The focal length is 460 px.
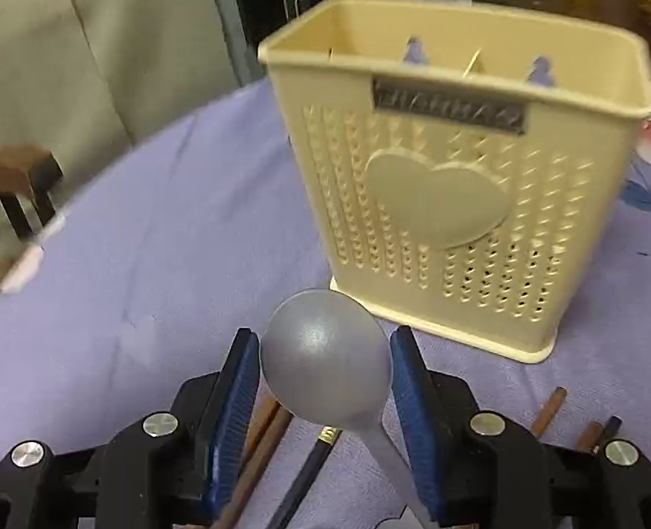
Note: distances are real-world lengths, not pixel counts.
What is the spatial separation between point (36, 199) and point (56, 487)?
0.461 meters

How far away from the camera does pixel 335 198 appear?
203 mm

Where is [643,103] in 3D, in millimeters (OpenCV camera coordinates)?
(103, -49, 114)

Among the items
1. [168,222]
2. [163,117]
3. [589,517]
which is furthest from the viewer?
[163,117]

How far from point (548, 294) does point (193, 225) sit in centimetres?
25.5

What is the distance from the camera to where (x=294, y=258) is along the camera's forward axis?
0.987 ft

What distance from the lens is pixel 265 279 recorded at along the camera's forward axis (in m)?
0.293

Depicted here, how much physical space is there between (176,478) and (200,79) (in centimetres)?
105.6

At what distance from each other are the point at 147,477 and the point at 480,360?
200 millimetres

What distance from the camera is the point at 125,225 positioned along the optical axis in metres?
0.353

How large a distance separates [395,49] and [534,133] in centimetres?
9.9

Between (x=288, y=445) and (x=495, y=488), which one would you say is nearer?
(x=495, y=488)

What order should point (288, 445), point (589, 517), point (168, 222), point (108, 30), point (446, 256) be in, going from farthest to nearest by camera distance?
point (108, 30) → point (168, 222) → point (288, 445) → point (446, 256) → point (589, 517)

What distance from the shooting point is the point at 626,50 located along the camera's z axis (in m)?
0.141

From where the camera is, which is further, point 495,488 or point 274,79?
point 274,79

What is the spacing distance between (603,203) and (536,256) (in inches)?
1.60

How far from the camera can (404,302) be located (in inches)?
9.52

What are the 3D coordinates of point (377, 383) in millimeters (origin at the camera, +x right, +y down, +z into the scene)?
(14, 33, 122)

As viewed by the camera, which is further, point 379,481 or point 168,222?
point 168,222

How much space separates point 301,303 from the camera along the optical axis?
0.126 meters

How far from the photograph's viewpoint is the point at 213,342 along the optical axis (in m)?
0.267

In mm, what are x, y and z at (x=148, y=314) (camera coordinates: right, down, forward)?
(-118, 35, 288)

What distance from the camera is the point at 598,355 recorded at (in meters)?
0.217
